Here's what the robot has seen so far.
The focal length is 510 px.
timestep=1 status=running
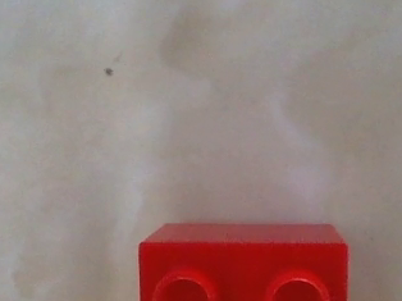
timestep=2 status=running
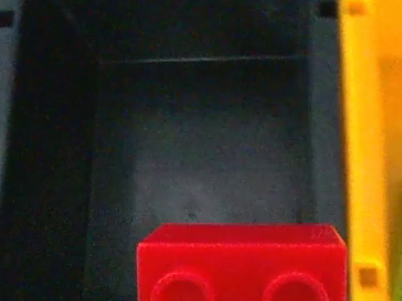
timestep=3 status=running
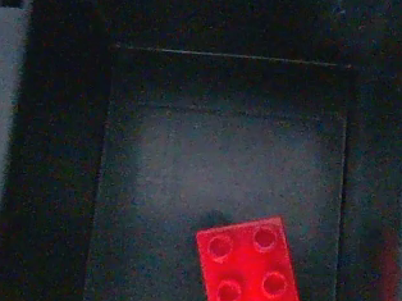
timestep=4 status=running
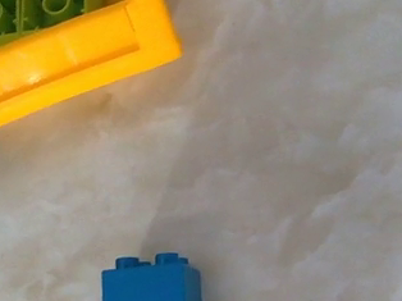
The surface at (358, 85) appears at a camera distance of 22.6 cm.
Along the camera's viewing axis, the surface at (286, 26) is 24.3 cm out.
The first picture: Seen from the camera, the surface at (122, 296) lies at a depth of 10.0 cm.
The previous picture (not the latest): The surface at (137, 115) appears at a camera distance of 21.2 cm.
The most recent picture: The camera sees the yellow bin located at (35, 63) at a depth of 21.6 cm.
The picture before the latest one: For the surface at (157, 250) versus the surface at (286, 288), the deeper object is the surface at (157, 250).
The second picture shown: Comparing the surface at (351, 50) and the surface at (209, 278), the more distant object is the surface at (351, 50).
